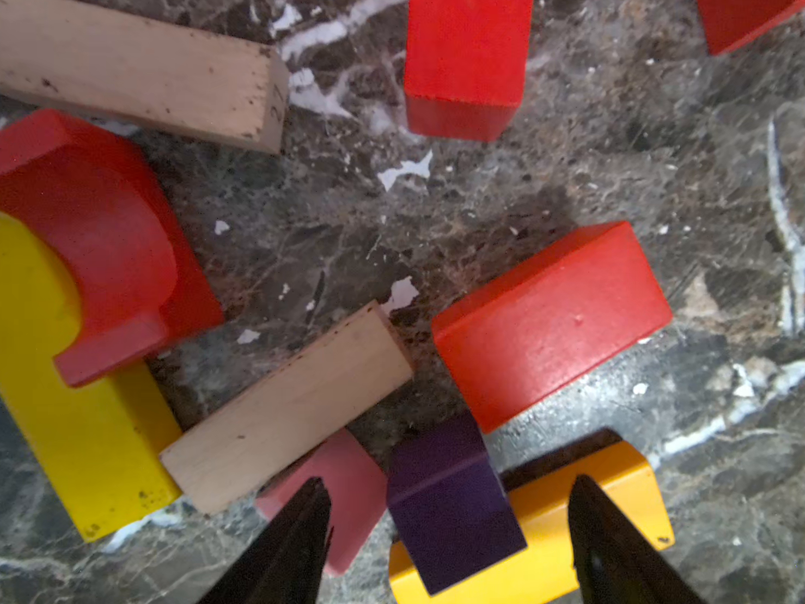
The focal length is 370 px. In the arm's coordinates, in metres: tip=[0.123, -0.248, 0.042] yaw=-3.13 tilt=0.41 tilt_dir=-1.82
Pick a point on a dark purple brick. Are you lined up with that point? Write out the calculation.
Dark purple brick: pixel (449, 507)
Where the gripper would land: (445, 490)
Offset right in the picture ≈ 0.001 m
Offset up in the picture ≈ -0.004 m
Picture right, in the arm's axes = (cos(yaw), sin(yaw)) = (cos(-3.13), sin(-3.13)) = (-1.000, -0.012)
Picture up, in the arm's axes = (-sin(yaw), cos(yaw)) = (0.012, -1.000)
Move = offset right × picture right + offset up × picture up = 0.001 × (-1.000, -0.012) + (-0.004) × (0.012, -1.000) = (-0.001, 0.004) m
Target = tip + move = (0.123, -0.248) + (-0.001, 0.004) = (0.122, -0.244) m
Distance to move = √((-0.001)² + 0.004²) = 0.004 m
Lined up (within 0.02 m)? 0.004 < 0.02, so yes
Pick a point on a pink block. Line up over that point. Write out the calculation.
Pink block: pixel (347, 490)
Where the gripper would land: (445, 490)
Offset right in the picture ≈ -0.029 m
Offset up in the picture ≈ -0.010 m
Picture right, in the arm's axes = (cos(yaw), sin(yaw)) = (cos(-3.13), sin(-3.13)) = (-1.000, -0.012)
Picture up, in the arm's axes = (-sin(yaw), cos(yaw)) = (0.012, -1.000)
Move = offset right × picture right + offset up × picture up = -0.029 × (-1.000, -0.012) + (-0.010) × (0.012, -1.000) = (0.029, 0.010) m
Target = tip + move = (0.123, -0.248) + (0.029, 0.010) = (0.152, -0.238) m
Distance to move = √(0.029² + 0.010²) = 0.031 m
Lined up before the move (within 0.02 m)? 0.031 ≥ 0.02, so no
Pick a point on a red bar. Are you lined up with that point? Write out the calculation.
Red bar: pixel (547, 321)
Where the gripper would land: (445, 490)
Offset right in the picture ≈ 0.026 m
Offset up in the picture ≈ 0.043 m
Picture right, in the arm's axes = (cos(yaw), sin(yaw)) = (cos(-3.13), sin(-3.13)) = (-1.000, -0.012)
Picture up, in the arm's axes = (-sin(yaw), cos(yaw)) = (0.012, -1.000)
Move = offset right × picture right + offset up × picture up = 0.026 × (-1.000, -0.012) + 0.043 × (0.012, -1.000) = (-0.025, -0.043) m
Target = tip + move = (0.123, -0.248) + (-0.025, -0.043) = (0.098, -0.291) m
Distance to move = √((-0.025)² + (-0.043)²) = 0.050 m
Lined up (within 0.02 m)? 0.050 ≥ 0.02, so no
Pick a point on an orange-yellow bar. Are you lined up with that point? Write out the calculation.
Orange-yellow bar: pixel (553, 535)
Where the gripper would land: (445, 490)
Offset right in the picture ≈ 0.036 m
Offset up in the picture ≈ -0.024 m
Picture right, in the arm's axes = (cos(yaw), sin(yaw)) = (cos(-3.13), sin(-3.13)) = (-1.000, -0.012)
Picture up, in the arm's axes = (-sin(yaw), cos(yaw)) = (0.012, -1.000)
Move = offset right × picture right + offset up × picture up = 0.036 × (-1.000, -0.012) + (-0.024) × (0.012, -1.000) = (-0.036, 0.024) m
Target = tip + move = (0.123, -0.248) + (-0.036, 0.024) = (0.087, -0.224) m
Distance to move = √((-0.036)² + 0.024²) = 0.043 m
Lined up (within 0.02 m)? 0.043 ≥ 0.02, so no
